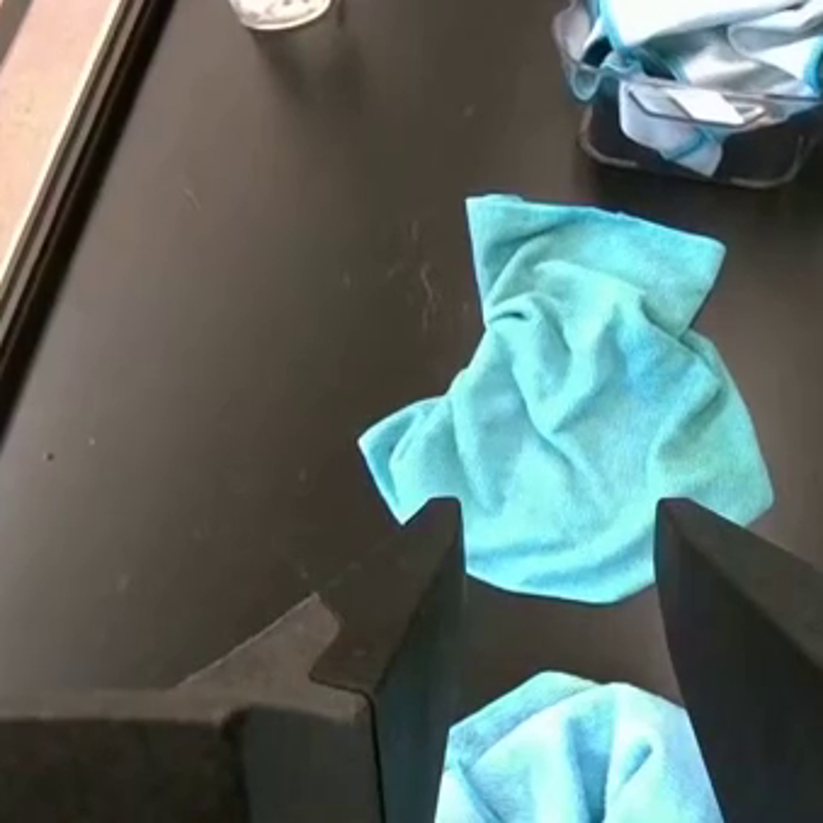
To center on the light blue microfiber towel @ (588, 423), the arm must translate right.
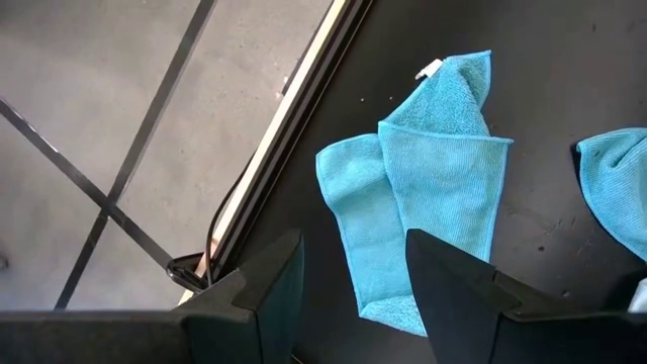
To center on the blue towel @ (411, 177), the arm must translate right.
